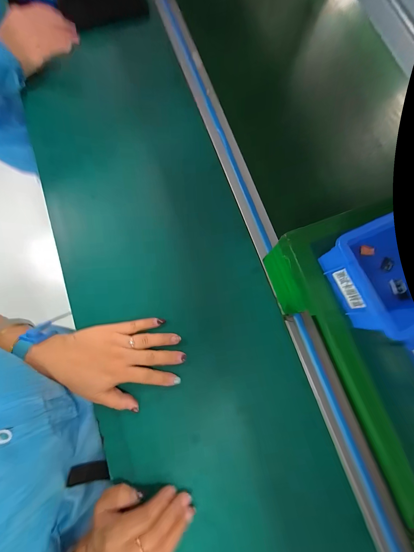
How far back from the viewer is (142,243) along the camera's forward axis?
0.833m

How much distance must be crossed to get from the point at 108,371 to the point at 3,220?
211.4 cm

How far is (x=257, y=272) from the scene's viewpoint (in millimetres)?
891

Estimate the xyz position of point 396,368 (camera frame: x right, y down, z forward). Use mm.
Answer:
(199, 97, 232)

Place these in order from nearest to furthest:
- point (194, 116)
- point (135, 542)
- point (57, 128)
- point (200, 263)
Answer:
point (135, 542) < point (194, 116) < point (57, 128) < point (200, 263)

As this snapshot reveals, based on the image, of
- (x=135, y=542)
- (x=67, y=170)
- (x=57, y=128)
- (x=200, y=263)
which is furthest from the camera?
(x=200, y=263)

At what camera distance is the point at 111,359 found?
11.50 inches

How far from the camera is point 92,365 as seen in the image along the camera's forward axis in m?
0.287

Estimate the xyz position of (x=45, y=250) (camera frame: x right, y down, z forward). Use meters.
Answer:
(-1.400, -0.219, 1.915)

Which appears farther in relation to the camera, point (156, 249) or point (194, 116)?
point (156, 249)

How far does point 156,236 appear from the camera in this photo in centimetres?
82.3

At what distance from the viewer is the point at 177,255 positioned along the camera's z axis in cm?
88.0

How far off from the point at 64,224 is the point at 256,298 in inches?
29.25

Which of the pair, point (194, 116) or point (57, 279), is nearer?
point (194, 116)

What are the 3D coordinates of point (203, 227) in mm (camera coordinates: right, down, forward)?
(-14, -180, 812)

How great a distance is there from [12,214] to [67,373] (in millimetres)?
2067

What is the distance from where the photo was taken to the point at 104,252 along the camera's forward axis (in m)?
0.815

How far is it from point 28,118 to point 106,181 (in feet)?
0.669

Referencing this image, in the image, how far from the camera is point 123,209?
0.730 metres

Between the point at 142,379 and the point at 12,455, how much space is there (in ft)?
0.459

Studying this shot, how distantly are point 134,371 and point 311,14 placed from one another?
43.54 inches

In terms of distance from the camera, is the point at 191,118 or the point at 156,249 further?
the point at 156,249

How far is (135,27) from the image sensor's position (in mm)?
430
